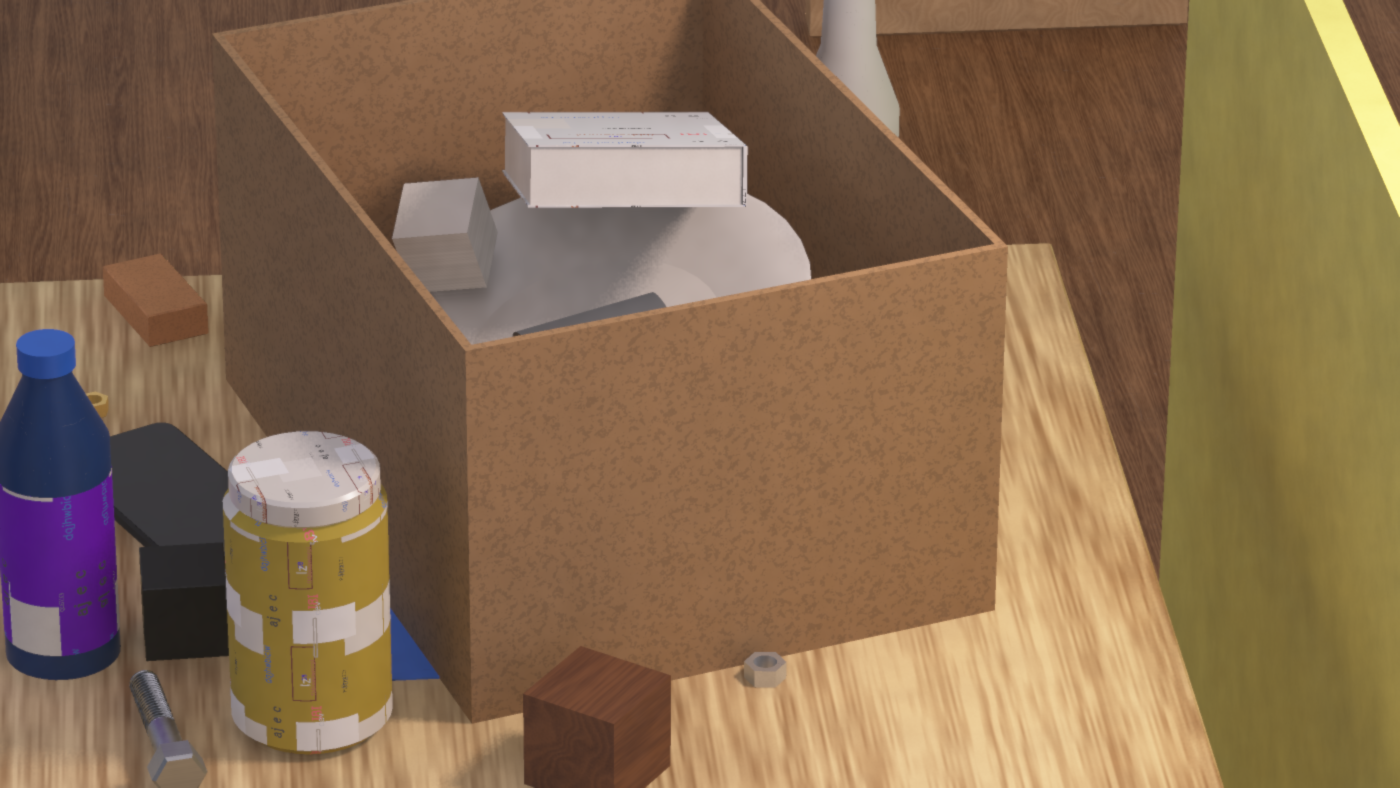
Q1. Distance of the bolt at (165, 737) from the lens?
A) 2.9 meters
B) 0.7 meters
C) 1.4 meters
A1. A

Q2. what is distance of the block at (446, 233) to the camera
A) 3.1 meters
B) 13.6 meters
C) 6.5 meters
D) 28.4 meters
A2. A

Q3. Is the book at (624, 160) less than 7 meters from the camera?
A) Yes
B) No
A3. A

Q4. Please estimate how far the block at (446, 233) lies from the bolt at (165, 737).
A) 0.4 meters
B) 1.2 meters
C) 0.2 meters
D) 0.7 meters
A4. A

Q5. distance the book at (624, 160) and point (524, 769)
A) 1.3 meters
B) 0.7 meters
C) 0.2 meters
D) 0.3 meters
A5. D

